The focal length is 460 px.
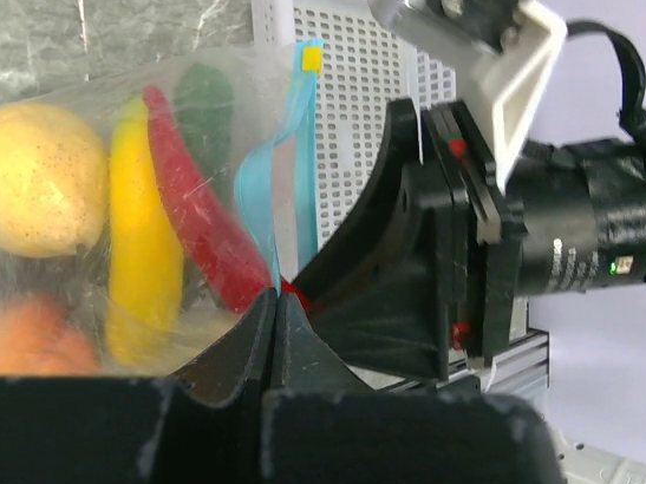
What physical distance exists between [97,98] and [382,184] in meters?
0.233

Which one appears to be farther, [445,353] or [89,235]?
[89,235]

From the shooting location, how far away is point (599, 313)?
692 mm

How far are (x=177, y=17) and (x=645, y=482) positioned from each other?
1.708ft

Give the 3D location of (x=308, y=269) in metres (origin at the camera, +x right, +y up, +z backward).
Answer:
(-0.007, -0.014, -0.225)

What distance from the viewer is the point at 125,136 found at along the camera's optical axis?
0.231 m

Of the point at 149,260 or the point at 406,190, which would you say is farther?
the point at 149,260

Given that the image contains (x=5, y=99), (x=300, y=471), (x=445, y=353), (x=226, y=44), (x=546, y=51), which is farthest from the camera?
(x=226, y=44)

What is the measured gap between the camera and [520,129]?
0.141 metres

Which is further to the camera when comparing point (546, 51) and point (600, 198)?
point (600, 198)

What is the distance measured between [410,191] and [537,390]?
72.6 centimetres

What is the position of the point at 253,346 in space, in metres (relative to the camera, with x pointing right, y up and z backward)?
(-0.014, -0.022, -0.095)

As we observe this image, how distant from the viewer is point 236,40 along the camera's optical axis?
0.391 metres

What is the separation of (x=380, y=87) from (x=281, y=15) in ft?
0.693

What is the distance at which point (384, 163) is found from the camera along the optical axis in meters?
0.191

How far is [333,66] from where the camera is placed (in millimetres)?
452

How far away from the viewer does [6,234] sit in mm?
215

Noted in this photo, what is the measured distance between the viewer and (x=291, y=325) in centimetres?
11.0

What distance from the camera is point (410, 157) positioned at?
18.8cm

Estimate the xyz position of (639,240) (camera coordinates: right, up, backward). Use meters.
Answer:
(0.108, 0.001, -0.162)

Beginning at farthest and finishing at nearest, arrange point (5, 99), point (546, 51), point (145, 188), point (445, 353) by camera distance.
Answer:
point (5, 99), point (145, 188), point (445, 353), point (546, 51)

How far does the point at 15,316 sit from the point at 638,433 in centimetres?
78.5

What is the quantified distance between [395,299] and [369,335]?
2.7cm
